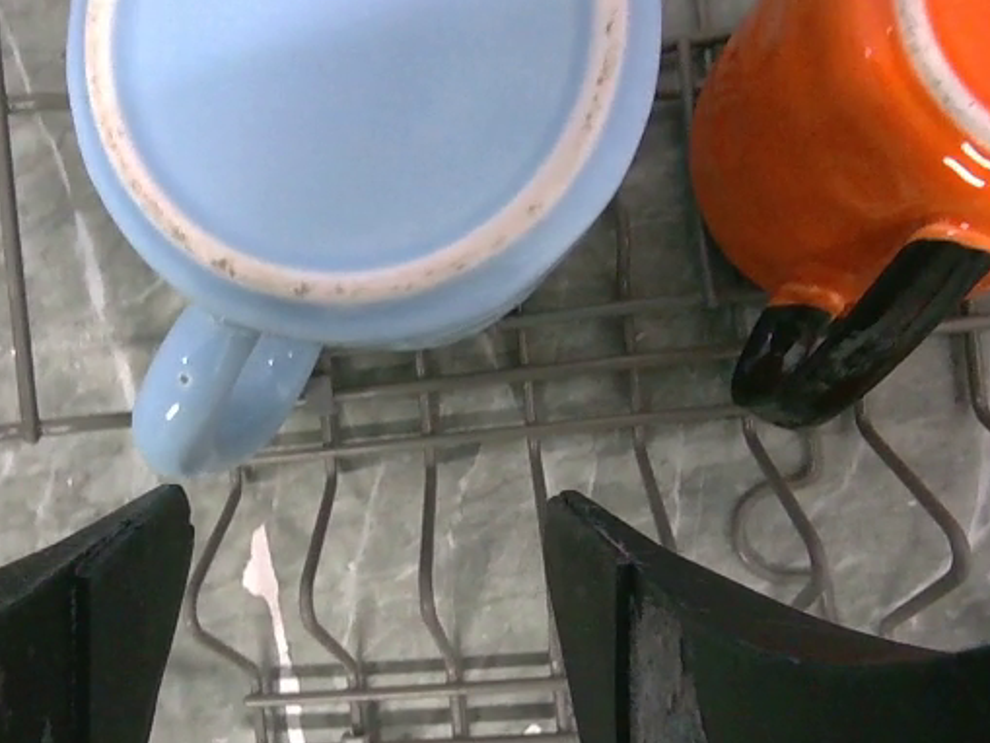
Sweeping your eyes across this photo in one direction, from which side, left or right, should you start so that the light blue mug at (x=343, y=109) is seen before the orange mug at (x=819, y=127)? left
Would the left-right distance between the light blue mug at (x=343, y=109) and the orange mug at (x=819, y=127) start shrinking if the light blue mug at (x=343, y=109) rolled toward the right of the picture? yes
